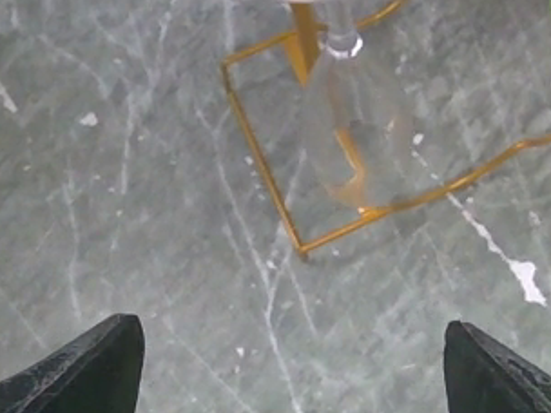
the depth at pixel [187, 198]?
Around 549 millimetres

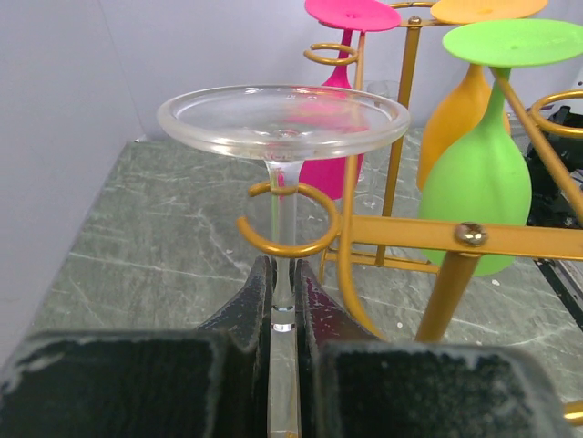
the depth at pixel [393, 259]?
Around 479 millimetres

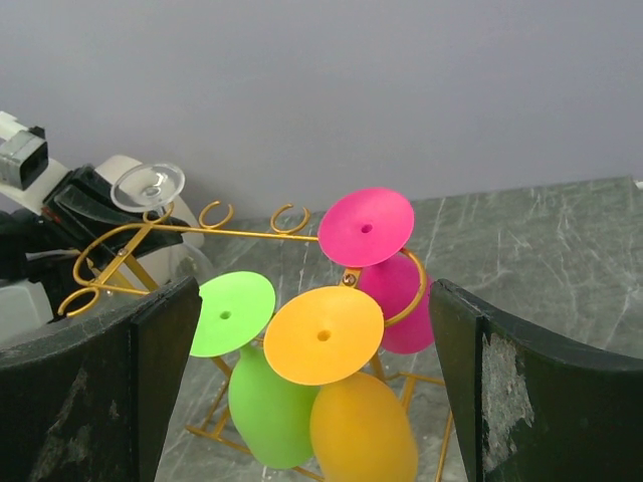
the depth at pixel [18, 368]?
Around 64 millimetres

